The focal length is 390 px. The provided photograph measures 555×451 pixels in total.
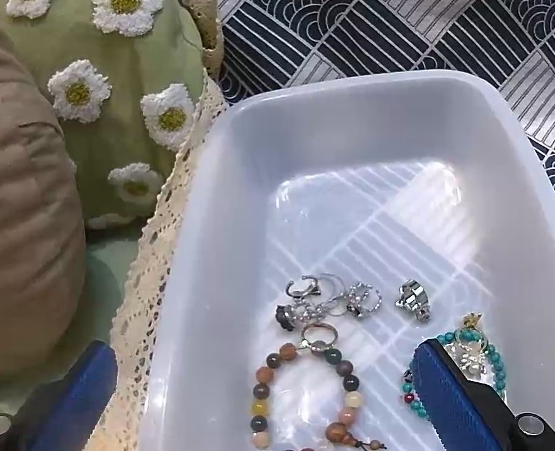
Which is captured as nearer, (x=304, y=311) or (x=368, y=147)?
(x=304, y=311)

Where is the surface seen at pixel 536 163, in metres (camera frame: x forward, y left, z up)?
(0.187, -0.150, 0.037)

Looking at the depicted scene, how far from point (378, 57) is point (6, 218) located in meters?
0.29

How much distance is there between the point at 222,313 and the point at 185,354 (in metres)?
0.04

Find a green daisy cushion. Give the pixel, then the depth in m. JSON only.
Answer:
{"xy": [97, 7], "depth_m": 0.198}

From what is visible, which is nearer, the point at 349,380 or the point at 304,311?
the point at 349,380

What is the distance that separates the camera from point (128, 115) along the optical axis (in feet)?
0.80

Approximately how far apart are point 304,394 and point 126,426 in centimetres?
11.8

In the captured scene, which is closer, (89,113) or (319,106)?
(89,113)

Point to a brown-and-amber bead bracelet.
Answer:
(262, 398)

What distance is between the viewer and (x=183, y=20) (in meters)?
0.26

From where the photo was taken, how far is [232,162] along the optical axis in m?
0.28

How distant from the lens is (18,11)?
189mm

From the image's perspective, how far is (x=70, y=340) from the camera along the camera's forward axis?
0.28m

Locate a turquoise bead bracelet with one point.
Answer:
(491,359)

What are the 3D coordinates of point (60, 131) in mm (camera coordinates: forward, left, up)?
(187, 119, 53)

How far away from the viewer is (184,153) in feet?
0.84

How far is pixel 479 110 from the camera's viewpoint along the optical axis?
9.34 inches

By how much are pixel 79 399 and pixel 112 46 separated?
0.706 feet

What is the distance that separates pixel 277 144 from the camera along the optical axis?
0.993 ft
